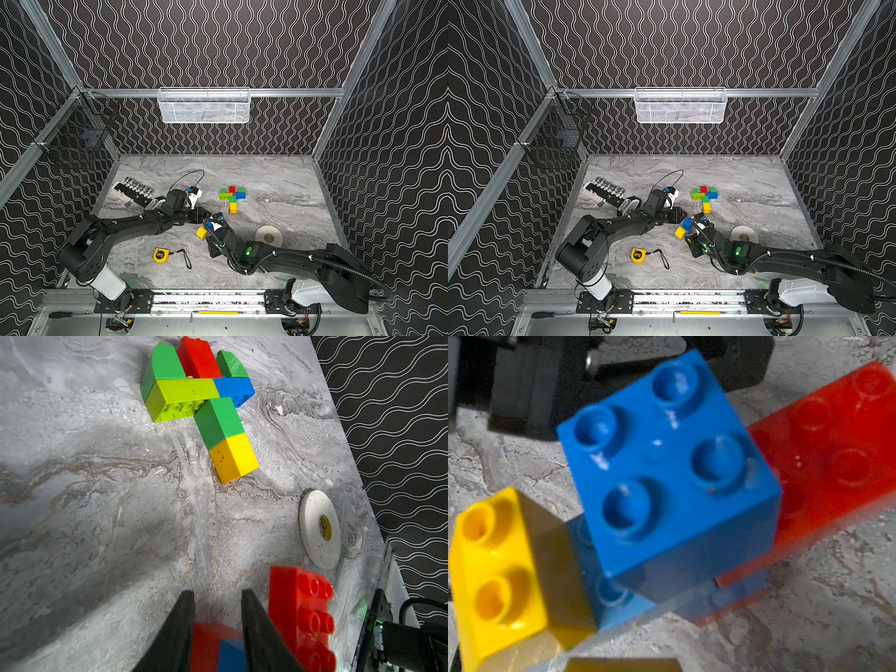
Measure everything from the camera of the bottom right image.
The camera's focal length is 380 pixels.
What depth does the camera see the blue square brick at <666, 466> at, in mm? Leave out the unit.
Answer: 72
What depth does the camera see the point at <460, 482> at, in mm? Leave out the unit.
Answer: 240
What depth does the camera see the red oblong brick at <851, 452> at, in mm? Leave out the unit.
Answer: 102
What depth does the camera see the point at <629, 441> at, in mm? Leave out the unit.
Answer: 74
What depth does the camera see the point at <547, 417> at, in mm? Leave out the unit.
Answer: 90
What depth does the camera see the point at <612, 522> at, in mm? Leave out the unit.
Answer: 71
